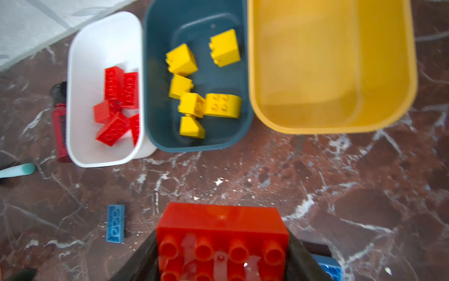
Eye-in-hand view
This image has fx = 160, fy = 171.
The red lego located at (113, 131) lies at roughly 306 mm from the camera.
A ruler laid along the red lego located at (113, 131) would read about 67 mm.
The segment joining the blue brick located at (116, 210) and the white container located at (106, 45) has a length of 312 mm.
